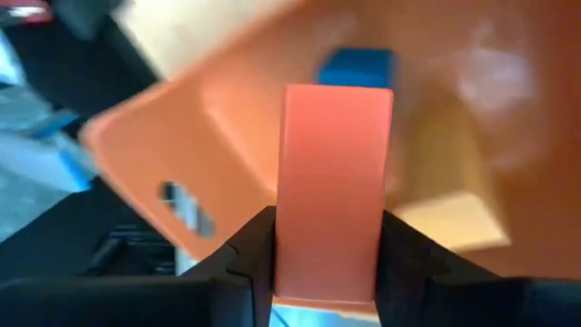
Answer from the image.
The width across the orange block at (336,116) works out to 2.9 centimeters.
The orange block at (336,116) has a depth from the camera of 7.9 centimeters.
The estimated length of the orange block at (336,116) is 6.0 centimeters.
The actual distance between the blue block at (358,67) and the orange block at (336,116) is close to 4.6 centimeters.
